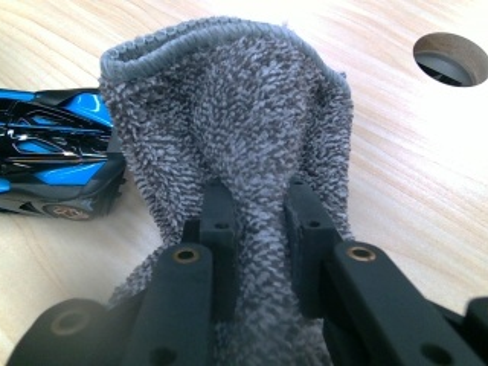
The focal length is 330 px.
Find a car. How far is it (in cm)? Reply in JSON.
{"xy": [9, 156], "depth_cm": 15.1}
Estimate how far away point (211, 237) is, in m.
0.074
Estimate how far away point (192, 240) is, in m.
0.081
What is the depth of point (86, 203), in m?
0.144
